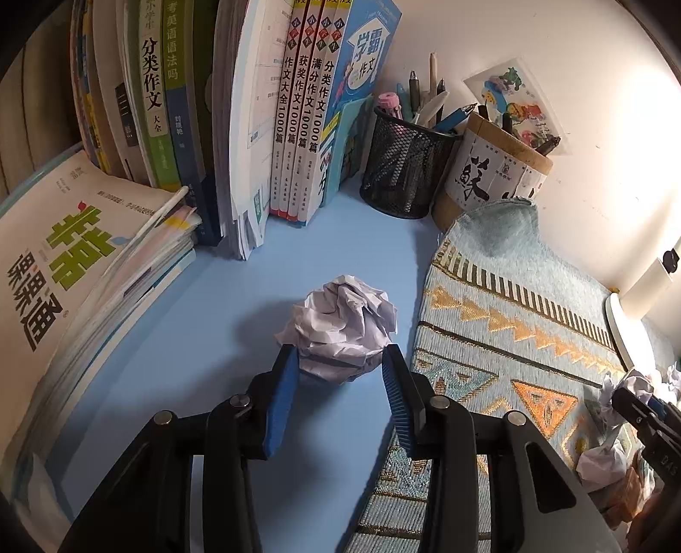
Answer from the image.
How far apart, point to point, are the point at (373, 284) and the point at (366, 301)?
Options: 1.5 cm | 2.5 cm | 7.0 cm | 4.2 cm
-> 7.0 cm
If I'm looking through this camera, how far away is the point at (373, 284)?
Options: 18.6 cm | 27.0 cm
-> 18.6 cm
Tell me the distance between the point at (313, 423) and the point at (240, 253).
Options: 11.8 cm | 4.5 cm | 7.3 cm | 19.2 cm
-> 11.8 cm
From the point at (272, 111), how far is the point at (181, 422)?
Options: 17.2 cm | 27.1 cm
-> 17.2 cm
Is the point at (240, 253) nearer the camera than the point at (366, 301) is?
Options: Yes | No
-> No
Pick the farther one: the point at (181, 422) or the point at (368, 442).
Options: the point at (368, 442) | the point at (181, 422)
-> the point at (368, 442)
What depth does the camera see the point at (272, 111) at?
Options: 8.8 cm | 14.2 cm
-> 14.2 cm
